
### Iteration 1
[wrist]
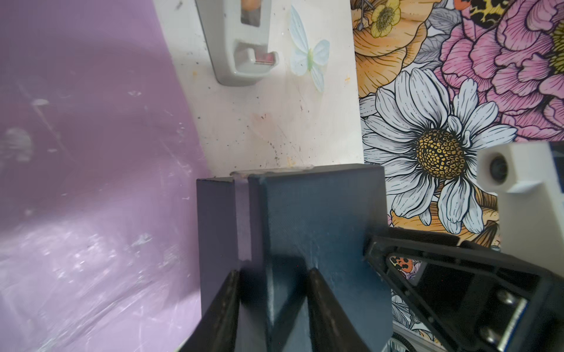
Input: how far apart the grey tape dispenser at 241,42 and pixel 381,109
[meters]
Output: 0.405 metres
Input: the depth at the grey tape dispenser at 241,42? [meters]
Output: 0.175 metres
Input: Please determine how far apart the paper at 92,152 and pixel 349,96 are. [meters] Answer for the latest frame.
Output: 0.393 metres

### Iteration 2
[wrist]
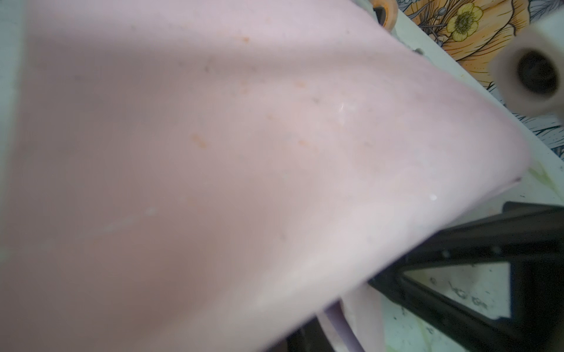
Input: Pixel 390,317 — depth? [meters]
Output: 0.113 metres
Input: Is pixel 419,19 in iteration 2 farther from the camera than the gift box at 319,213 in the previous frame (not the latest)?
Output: yes
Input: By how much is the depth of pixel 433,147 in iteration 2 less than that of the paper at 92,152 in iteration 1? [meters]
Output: 0.069 metres
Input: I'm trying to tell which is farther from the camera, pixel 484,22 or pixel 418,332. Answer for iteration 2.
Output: pixel 484,22
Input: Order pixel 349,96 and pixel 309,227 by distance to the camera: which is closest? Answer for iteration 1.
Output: pixel 309,227
